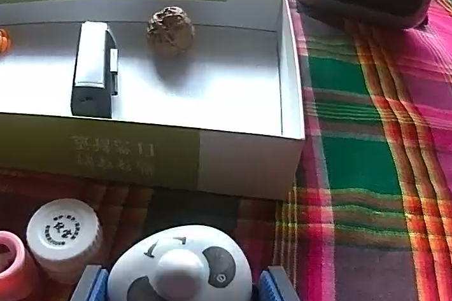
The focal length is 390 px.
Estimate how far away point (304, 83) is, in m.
0.21
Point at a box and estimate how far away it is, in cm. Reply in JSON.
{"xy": [82, 149], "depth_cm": 15.4}
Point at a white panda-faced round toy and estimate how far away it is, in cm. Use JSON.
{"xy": [181, 289], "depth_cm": 10.5}
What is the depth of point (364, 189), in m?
0.16
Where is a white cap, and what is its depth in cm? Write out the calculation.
Location: (64, 231)
Edges: (37, 262), (94, 211)
Size in pixels = √((94 - 37)² + (262 - 211)²) = 76 px
Real size ≈ 2.7 cm
Distance from the camera = focal length × real size / size in pixels = 390 × 2.7 / 76 = 13.9 cm
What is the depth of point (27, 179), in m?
0.17
